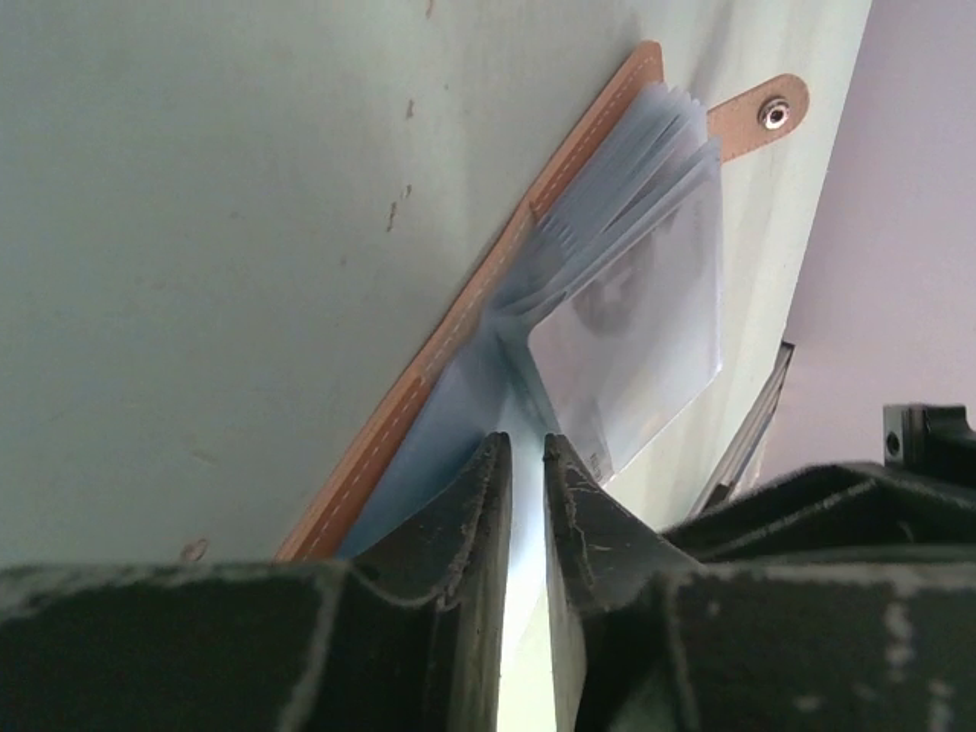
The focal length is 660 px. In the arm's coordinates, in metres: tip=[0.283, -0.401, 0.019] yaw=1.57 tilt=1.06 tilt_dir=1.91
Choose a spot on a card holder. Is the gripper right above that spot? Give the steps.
Card holder: pixel (749, 121)
Going straight down, the gripper lands at: (487, 432)
Error right in the picture ~ 0.096 m
Error up in the picture ~ 0.054 m
Picture right, in the arm's axes = (cos(yaw), sin(yaw)) = (cos(1.57), sin(1.57)) = (0.001, 1.000)
Picture up, in the arm's axes = (-sin(yaw), cos(yaw)) = (-1.000, 0.001)
Move = error right * picture right + error up * picture up = 0.096 * (0.001, 1.000) + 0.054 * (-1.000, 0.001) = (-0.054, 0.096) m
Goal = tip + move = (0.283, -0.401) + (-0.054, 0.096) = (0.229, -0.305) m
Distance to move = sqrt((-0.054)**2 + 0.096**2) = 0.110 m
Lined up (within 0.02 m)? 0.110 >= 0.02, so no
